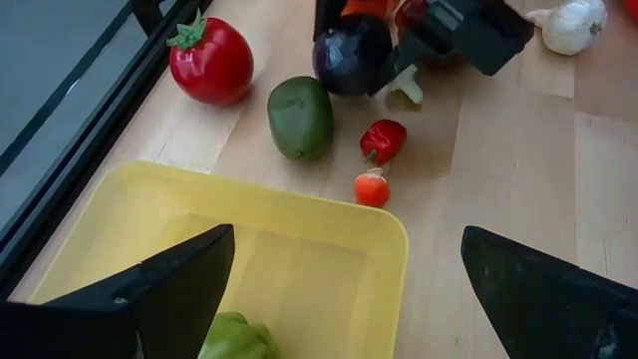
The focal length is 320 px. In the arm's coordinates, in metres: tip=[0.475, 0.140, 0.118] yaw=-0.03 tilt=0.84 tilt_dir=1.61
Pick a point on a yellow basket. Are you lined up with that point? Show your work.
Yellow basket: pixel (298, 203)
Going straight down, the gripper lands at: (352, 297)
Offset right in the picture ≈ -0.033 m
Offset up in the picture ≈ 0.050 m
Picture right, in the arm's axes = (cos(yaw), sin(yaw)) = (cos(-0.03), sin(-0.03)) = (1.000, -0.030)
Picture up, in the arm's axes = (-sin(yaw), cos(yaw)) = (0.030, 1.000)
Move = offset right × picture right + offset up × picture up = -0.033 × (1.000, -0.030) + 0.050 × (0.030, 1.000) = (-0.032, 0.051) m
Goal = tip + move = (0.475, 0.140) + (-0.032, 0.051) = (0.443, 0.191) m
Distance to move = √((-0.032)² + 0.051²) = 0.060 m
Lined up (within 0.02 m)? 0.060 ≥ 0.02, so no
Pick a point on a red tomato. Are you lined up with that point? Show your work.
Red tomato: pixel (208, 60)
Going straight down, the gripper lands at: (352, 297)
Offset right in the picture ≈ -0.105 m
Offset up in the picture ≈ 0.170 m
Picture right, in the arm's axes = (cos(yaw), sin(yaw)) = (cos(-0.03), sin(-0.03)) = (1.000, -0.030)
Picture up, in the arm's axes = (-sin(yaw), cos(yaw)) = (0.030, 1.000)
Move = offset right × picture right + offset up × picture up = -0.105 × (1.000, -0.030) + 0.170 × (0.030, 1.000) = (-0.100, 0.173) m
Goal = tip + move = (0.475, 0.140) + (-0.100, 0.173) = (0.375, 0.313) m
Distance to move = √((-0.100)² + 0.173²) = 0.200 m
Lined up (within 0.02 m)? 0.200 ≥ 0.02, so no
